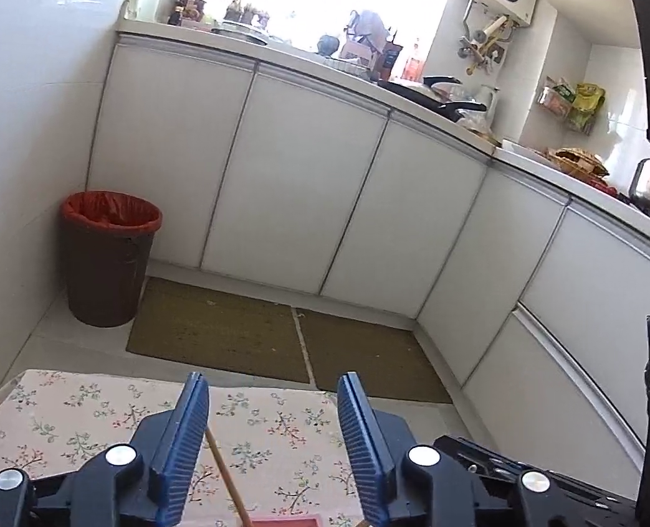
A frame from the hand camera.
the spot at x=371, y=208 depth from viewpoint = 118.6 centimetres
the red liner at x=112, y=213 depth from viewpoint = 93.4 centimetres
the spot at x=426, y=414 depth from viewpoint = 106.1 centimetres
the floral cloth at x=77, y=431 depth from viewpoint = 34.9 centimetres
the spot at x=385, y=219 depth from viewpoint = 121.2 centimetres
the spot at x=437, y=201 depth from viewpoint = 121.8 centimetres
